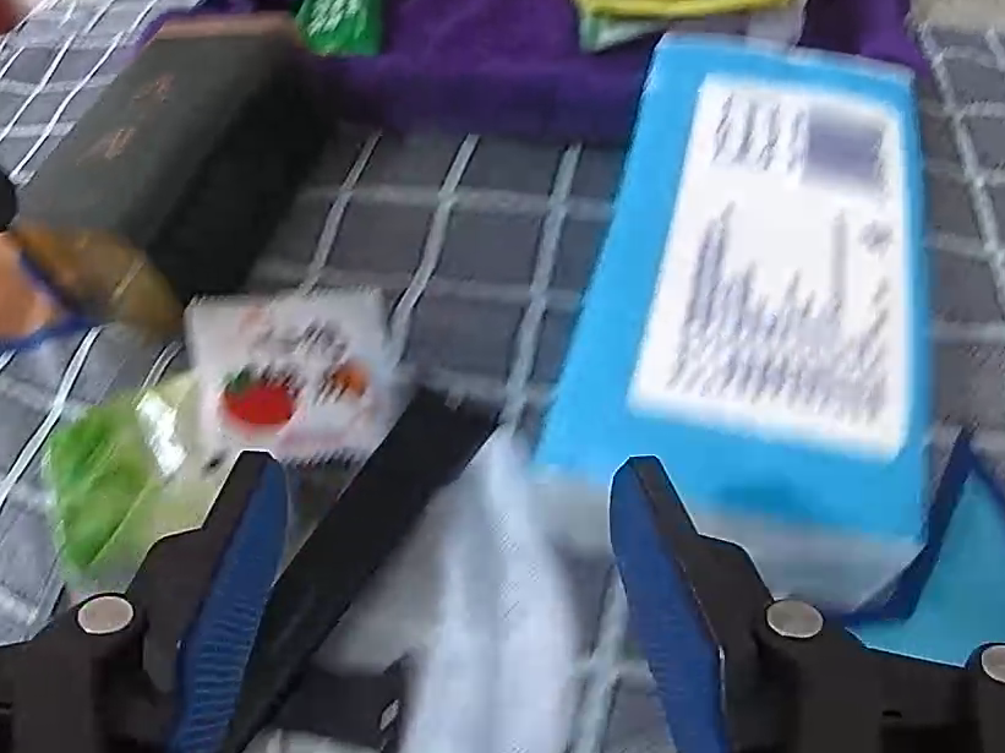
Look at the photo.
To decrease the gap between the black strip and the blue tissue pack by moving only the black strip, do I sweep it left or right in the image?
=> right
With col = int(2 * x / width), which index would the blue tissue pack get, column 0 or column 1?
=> column 1
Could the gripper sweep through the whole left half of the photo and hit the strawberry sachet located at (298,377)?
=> yes
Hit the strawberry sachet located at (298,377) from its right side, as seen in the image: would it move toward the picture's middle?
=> no
